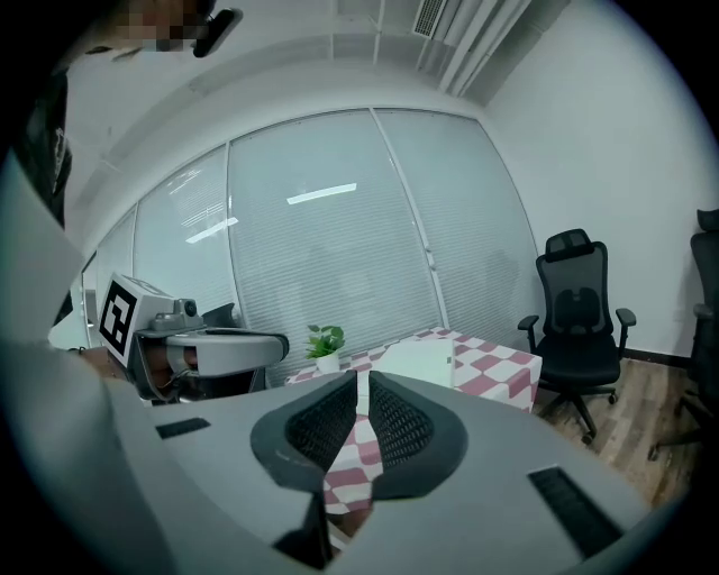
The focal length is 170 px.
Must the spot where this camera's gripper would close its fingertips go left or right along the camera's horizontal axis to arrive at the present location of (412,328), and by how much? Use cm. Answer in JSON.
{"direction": "right", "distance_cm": 28.7}

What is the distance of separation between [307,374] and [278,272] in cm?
54.5

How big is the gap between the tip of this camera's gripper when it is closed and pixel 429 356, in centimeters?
45.3

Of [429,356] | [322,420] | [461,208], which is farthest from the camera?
[461,208]

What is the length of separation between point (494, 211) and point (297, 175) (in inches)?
55.13

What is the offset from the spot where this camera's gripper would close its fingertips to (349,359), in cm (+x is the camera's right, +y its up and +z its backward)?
(-5.6, -30.0, -68.1)

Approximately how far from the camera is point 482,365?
416 mm

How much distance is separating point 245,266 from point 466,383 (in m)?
1.101

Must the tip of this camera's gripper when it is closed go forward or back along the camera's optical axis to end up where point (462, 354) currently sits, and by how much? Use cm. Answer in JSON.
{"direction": "forward", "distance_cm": 41.6}

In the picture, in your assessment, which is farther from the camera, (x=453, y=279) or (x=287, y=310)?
(x=453, y=279)

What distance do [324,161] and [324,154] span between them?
60 millimetres

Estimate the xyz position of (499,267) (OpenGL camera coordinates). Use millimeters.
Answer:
(953, 137, -999)

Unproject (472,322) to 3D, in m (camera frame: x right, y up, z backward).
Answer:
(0.688, -0.224, -0.951)

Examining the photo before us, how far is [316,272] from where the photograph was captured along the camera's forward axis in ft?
2.886

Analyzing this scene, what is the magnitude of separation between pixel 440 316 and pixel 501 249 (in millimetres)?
700

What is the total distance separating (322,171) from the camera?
0.907 meters

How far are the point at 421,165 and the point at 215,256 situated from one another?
1.433 m

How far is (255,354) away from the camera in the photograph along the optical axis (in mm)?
125

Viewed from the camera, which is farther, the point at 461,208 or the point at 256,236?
the point at 461,208

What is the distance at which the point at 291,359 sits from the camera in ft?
2.755

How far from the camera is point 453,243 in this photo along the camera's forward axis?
963 mm

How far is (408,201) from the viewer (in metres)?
0.950

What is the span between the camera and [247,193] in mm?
851

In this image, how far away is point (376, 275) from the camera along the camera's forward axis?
3.000 ft

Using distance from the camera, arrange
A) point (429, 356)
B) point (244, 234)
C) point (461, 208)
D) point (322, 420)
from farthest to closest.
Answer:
1. point (461, 208)
2. point (244, 234)
3. point (429, 356)
4. point (322, 420)

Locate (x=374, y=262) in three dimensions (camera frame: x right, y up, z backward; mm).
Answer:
(64, 137, -916)
